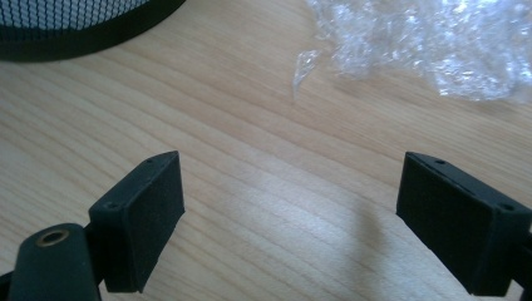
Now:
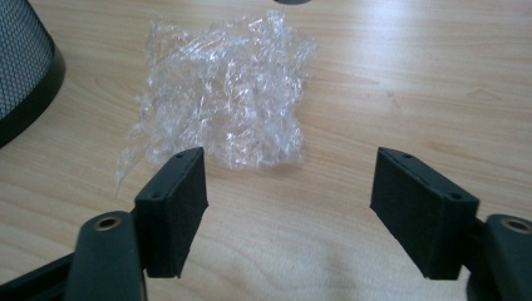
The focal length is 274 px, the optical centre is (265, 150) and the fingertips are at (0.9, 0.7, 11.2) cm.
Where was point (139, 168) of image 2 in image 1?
[316, 77]
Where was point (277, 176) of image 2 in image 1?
[486, 114]
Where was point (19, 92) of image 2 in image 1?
out of view
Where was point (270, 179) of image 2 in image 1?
[477, 117]
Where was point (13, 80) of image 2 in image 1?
out of view
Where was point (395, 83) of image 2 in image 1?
out of view
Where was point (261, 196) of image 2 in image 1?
[469, 133]
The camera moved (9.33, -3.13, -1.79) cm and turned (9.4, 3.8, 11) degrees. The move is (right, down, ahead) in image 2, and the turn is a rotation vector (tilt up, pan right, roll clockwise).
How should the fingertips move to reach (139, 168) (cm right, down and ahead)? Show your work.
In image 1: (316, 77)
Lens distortion: small
Corrected for the turn = (316, 77) rotated by (-9.4, -3.8, -11) degrees = (286, 117)
Disparity in x = 286 - 139 = 147 px
Pixels from centre = 286 - 265 = 21 px
Depth = (focal length * move right - pixels from centre * move ahead) / disparity = (274 * 9.33 - 21 * (-1.79)) / 147 = (2556.42 - (-37.59)) / 147 = 2594.01 / 147 = 17.6 cm
Right of the camera = (x - centre x) * depth / focal length = (139 - 265) * 17.6 / 274 = -8.1 cm
Down from the camera = (y - centre y) * depth / focal length = (168 - 150) * 17.6 / 274 = 1.2 cm
From the fingertips = (right, down, depth) - fingertips = (-8.1, 1.2, 17.6) - (0.9, 0.7, 11.2) = (-9.0, 0.5, 6.4) cm
Between the fingers? no
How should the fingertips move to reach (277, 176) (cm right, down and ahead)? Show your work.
In image 1: (486, 114)
Lens distortion: small
Corrected for the turn = (486, 114) rotated by (-9.4, -3.8, -11) degrees = (448, 123)
Disparity in x = 448 - 277 = 171 px
Pixels from centre = 448 - 265 = 183 px
Depth = (focal length * move right - pixels from centre * move ahead) / disparity = (274 * 9.33 - 183 * (-1.79)) / 171 = (2556.42 - (-327.57)) / 171 = 2883.99 / 171 = 16.9 cm
Right of the camera = (x - centre x) * depth / focal length = (277 - 265) * 16.9 / 274 = 0.7 cm
Down from the camera = (y - centre y) * depth / focal length = (176 - 150) * 16.9 / 274 = 1.6 cm
From the fingertips = (right, down, depth) - fingertips = (0.7, 1.6, 16.9) - (0.9, 0.7, 11.2) = (-0.2, 0.9, 5.7) cm
Between the fingers? no
